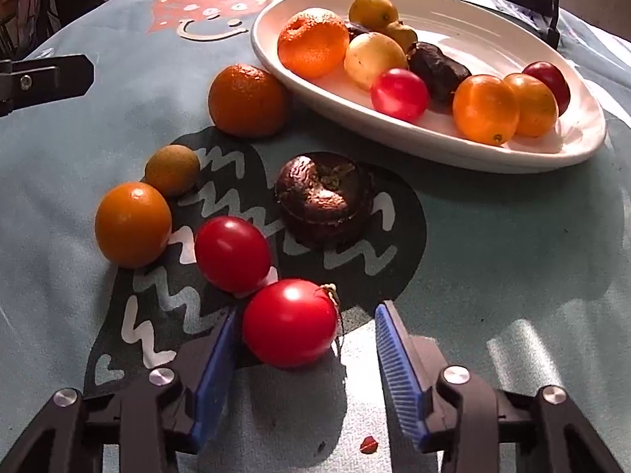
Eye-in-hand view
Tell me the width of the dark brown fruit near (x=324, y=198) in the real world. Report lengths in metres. 0.04m
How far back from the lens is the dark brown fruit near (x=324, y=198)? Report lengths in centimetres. 14cm.
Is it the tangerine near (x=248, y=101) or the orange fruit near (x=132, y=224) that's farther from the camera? The tangerine lies farther out.
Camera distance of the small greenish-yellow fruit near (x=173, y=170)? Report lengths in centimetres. Roughly 15cm.
